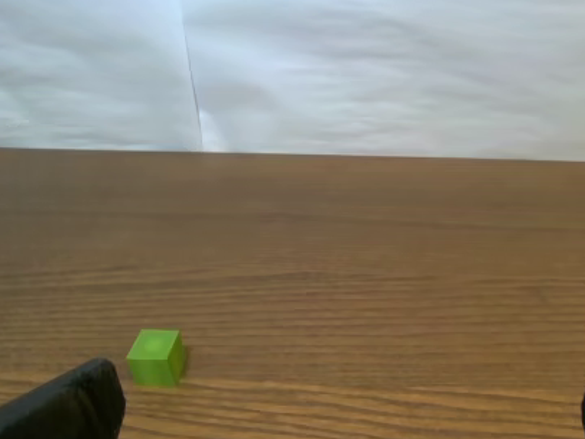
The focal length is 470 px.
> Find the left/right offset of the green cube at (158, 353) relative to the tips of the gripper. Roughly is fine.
Left by 124mm.
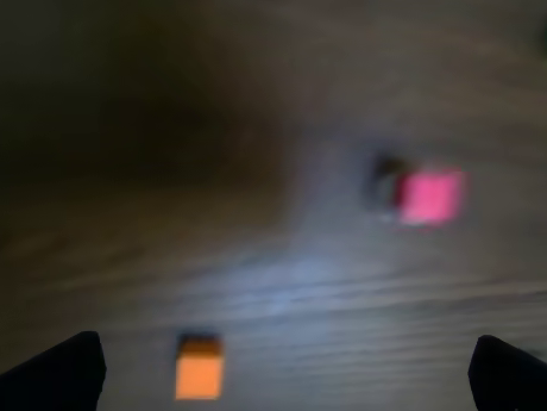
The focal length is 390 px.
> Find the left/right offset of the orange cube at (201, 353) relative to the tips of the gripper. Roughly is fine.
Left by 57mm.
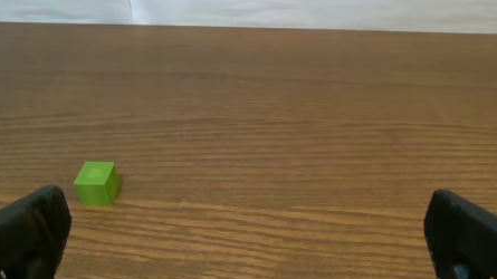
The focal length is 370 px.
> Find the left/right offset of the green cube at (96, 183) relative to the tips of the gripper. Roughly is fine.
Left by 123mm.
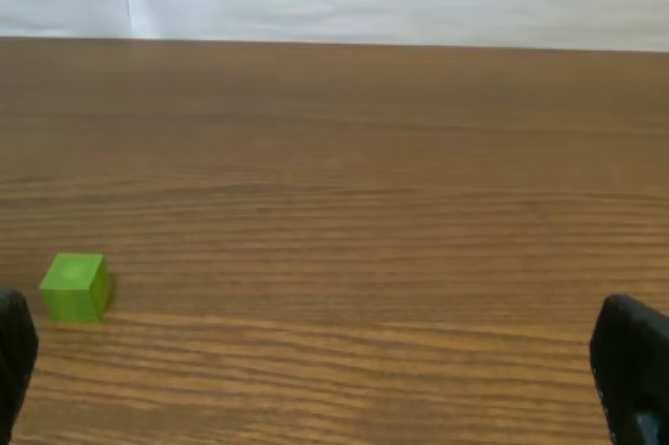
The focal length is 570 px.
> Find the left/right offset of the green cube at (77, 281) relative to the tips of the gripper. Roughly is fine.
Left by 124mm.
